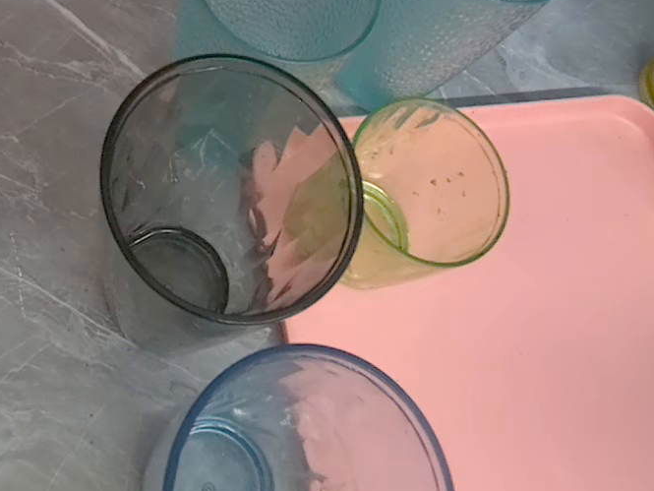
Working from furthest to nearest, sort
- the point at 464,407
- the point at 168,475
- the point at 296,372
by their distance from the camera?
1. the point at 464,407
2. the point at 296,372
3. the point at 168,475

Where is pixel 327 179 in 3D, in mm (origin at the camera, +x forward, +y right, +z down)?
(230, -2, -21)

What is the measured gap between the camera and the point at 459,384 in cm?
36.8

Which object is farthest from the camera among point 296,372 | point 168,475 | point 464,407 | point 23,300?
point 464,407

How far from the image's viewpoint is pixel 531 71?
456 millimetres

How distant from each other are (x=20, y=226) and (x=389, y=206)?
19.6cm

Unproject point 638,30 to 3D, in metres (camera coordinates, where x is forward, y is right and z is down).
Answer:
(0.501, 0.200, -0.136)

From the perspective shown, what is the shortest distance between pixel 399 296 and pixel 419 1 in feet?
0.46

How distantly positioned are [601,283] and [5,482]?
0.34 meters

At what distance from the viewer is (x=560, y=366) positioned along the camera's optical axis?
39.5cm

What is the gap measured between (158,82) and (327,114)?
5.6 cm

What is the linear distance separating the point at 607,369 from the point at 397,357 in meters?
0.12

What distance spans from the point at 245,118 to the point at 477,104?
22.7cm

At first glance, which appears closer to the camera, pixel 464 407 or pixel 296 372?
pixel 296 372

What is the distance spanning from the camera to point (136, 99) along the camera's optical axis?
19.8cm

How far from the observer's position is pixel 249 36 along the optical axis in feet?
0.82

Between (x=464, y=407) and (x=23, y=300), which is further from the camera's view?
(x=464, y=407)

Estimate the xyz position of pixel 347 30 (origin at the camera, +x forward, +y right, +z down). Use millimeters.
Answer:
(268, 5, -80)

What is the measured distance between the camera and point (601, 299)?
418 millimetres

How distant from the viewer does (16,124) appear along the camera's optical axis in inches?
12.39

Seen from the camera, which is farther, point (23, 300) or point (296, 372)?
point (23, 300)

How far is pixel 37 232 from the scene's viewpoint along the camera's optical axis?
0.30 m

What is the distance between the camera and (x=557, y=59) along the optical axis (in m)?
0.47
